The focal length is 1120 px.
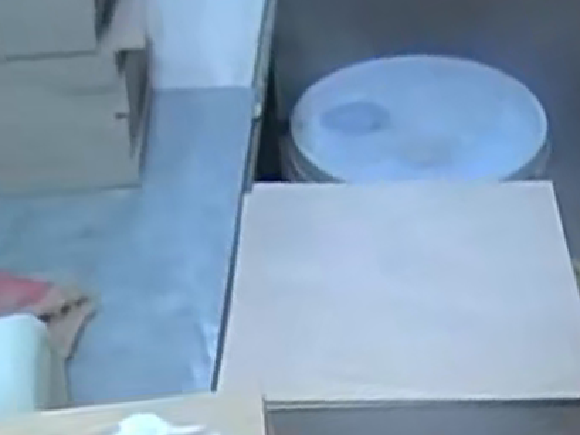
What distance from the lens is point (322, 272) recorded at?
63.4 cm

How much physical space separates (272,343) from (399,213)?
0.482 ft

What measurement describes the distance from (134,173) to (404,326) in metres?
0.216

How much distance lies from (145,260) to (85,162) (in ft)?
0.273

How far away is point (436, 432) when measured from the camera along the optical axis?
56.5cm

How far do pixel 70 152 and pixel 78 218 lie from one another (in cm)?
4.1

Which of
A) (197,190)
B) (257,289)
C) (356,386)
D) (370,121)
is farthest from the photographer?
(370,121)

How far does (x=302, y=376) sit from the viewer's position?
564 mm

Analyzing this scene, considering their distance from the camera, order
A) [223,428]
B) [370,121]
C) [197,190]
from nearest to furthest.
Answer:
[223,428]
[197,190]
[370,121]

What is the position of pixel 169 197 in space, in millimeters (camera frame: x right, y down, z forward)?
(-74, -13, 706)

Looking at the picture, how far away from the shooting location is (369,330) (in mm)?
586

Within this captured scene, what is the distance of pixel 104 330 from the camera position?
0.608 meters

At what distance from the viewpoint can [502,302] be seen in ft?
1.958

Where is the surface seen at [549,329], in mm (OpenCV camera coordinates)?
(133, 58, 572)

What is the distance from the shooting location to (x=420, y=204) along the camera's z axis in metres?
0.699

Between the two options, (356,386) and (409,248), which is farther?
(409,248)

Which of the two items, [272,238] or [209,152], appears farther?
[209,152]

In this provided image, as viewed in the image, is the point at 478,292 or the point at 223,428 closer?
the point at 223,428

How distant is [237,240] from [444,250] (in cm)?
12.3

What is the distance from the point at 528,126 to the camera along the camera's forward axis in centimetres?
131.8

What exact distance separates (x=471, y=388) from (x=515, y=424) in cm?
3.1

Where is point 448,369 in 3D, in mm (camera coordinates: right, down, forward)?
(79, 76, 561)

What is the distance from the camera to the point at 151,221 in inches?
27.23
